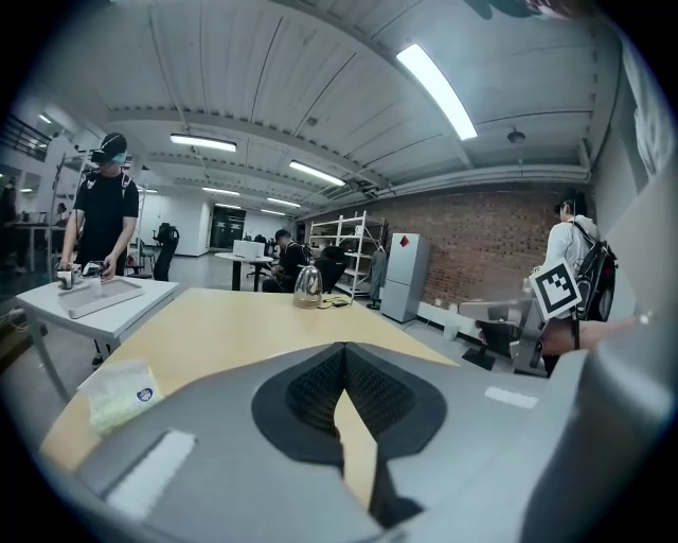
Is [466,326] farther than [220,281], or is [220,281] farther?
[220,281]

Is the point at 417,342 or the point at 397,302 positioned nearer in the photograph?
the point at 417,342

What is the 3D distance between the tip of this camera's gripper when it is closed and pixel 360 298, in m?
3.674

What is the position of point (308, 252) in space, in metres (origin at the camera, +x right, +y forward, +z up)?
(-0.421, 2.013, 0.179)

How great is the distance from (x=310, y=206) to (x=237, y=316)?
5.275m

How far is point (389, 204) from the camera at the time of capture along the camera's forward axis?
3.565 metres

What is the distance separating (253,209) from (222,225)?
4.439 ft

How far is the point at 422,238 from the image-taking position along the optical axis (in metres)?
2.419

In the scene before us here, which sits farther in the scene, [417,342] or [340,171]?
[340,171]

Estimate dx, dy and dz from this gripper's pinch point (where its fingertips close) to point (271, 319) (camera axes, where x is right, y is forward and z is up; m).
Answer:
(-0.291, 0.489, -0.161)

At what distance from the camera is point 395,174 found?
10.048 ft

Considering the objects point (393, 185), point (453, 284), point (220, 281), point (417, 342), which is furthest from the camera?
point (393, 185)

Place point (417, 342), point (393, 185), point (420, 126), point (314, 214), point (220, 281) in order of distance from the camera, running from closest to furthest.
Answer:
point (417, 342), point (420, 126), point (220, 281), point (393, 185), point (314, 214)

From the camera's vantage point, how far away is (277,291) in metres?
1.876

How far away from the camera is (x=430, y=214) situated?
108.28 inches

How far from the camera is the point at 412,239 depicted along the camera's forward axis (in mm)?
2430

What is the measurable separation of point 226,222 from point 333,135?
492.1cm

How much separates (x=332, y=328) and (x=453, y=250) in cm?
268.5

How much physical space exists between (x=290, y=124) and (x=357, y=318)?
278.8cm

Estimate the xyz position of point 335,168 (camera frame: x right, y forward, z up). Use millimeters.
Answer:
(-140, 3169, 2164)

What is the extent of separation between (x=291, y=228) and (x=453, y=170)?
4.923 m

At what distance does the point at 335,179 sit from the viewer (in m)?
2.997

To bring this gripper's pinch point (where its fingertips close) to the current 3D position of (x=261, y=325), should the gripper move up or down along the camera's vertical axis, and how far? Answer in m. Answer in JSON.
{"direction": "down", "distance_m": 0.165}

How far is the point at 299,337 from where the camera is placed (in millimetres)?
517

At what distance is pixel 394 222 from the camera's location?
3431 mm

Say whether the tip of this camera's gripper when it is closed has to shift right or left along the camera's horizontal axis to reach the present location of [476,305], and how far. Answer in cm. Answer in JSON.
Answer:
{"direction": "right", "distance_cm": 20.9}

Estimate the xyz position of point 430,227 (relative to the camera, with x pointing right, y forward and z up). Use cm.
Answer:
(168.1, 275.0, 74.6)
